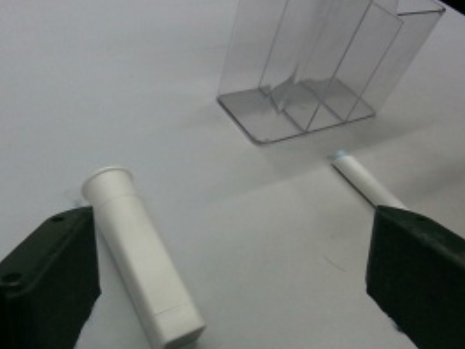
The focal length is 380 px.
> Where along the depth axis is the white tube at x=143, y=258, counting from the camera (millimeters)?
approx. 163 mm
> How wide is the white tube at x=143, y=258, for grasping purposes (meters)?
approx. 0.02 m
